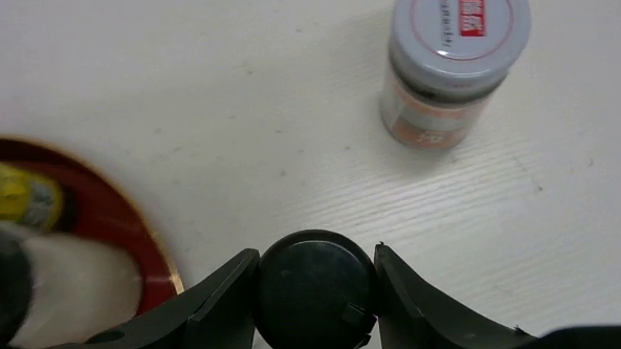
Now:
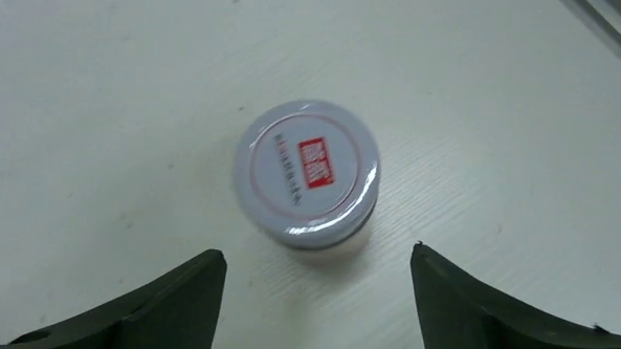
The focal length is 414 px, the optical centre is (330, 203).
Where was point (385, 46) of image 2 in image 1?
out of view
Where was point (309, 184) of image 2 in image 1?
[461, 32]
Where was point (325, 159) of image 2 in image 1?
[480, 16]
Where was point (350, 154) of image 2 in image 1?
[504, 17]
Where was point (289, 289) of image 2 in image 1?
[378, 161]
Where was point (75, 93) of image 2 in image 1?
out of view
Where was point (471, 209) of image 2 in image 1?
[567, 140]
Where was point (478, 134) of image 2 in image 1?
[594, 76]
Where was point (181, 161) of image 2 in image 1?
[310, 25]
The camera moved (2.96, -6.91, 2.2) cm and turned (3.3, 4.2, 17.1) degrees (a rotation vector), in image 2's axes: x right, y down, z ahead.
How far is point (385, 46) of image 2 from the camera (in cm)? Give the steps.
Same point in image 1: out of view, so can't triangulate
Estimated depth ≈ 28.9 cm
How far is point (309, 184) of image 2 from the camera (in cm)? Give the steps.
Same point in image 1: (461, 32)
Lens distortion: small
Without the rotation = (461, 32) rotated by (-3.3, -4.2, -17.1) degrees = (376, 36)
Disparity in y = 36 − 184 = -148 px
Pixels from centre = 36 − 203 = -167 px
Depth = (focal length × move down − pixels from centre × move ahead) ÷ disparity = (414 × (-6.91) − (-167) × 2.2) ÷ (-148) = (-2860.74 − (-367.4)) ÷ (-148) = -2493.34 ÷ (-148) = 16.8 cm
